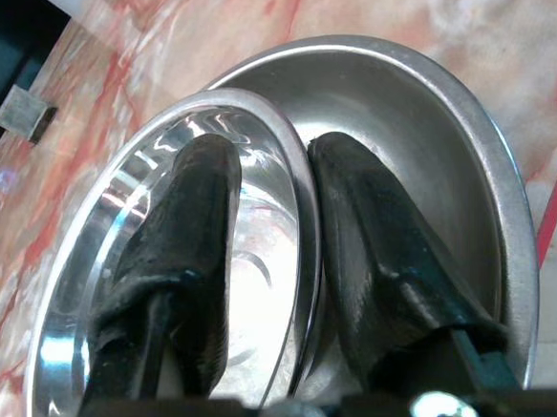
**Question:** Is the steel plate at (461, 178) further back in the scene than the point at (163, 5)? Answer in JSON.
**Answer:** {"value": false}

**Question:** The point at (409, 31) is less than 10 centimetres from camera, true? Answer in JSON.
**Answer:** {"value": false}

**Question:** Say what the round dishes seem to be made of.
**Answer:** They seem to be made of stainless steel.

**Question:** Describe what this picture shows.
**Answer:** Two dark gripper fingers reach over a pair of shiny, round dishes, one tilted against the other, on a surface with a reddish, marble-like pattern.

